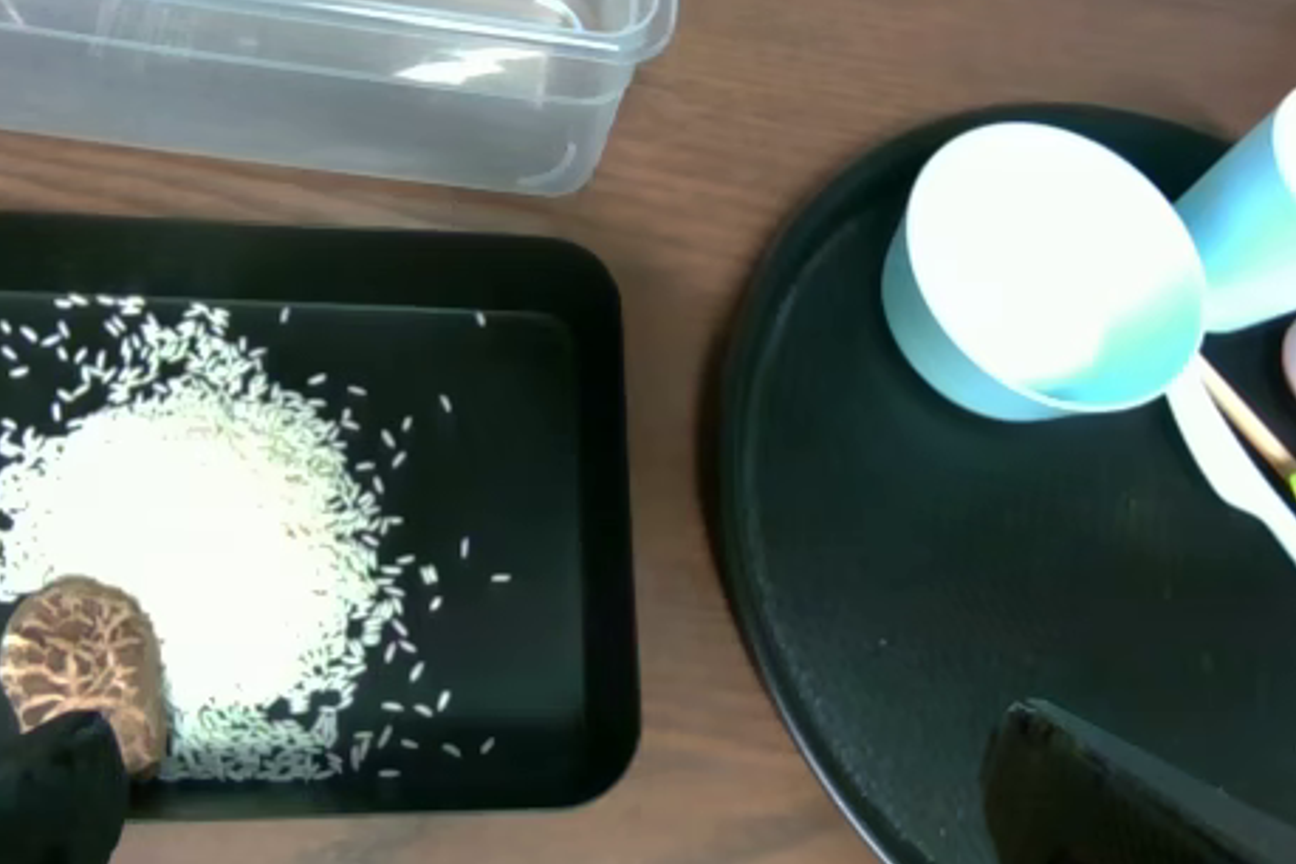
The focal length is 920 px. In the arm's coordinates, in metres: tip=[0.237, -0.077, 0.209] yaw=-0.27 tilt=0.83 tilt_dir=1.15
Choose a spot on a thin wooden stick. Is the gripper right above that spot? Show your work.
Thin wooden stick: at (1238, 410)
Spot straight below the gripper: (446, 767)
Offset right in the image ≈ 0.316 m
Offset up in the image ≈ 0.139 m
Image right, in the arm's axes = (cos(yaw), sin(yaw)) = (cos(-0.27), sin(-0.27)) = (0.964, -0.267)
Image up, in the arm's axes = (-sin(yaw), cos(yaw)) = (0.267, 0.964)
Move = offset right × image right + offset up × image up = 0.316 × (0.964, -0.267) + 0.139 × (0.267, 0.964) = (0.342, 0.050) m
Target = tip + move = (0.237, -0.077) + (0.342, 0.050) = (0.579, -0.027) m
Distance to move = √(0.342² + 0.050²) = 0.346 m
Lined up (within 0.02 m)? 0.346 ≥ 0.02, so no
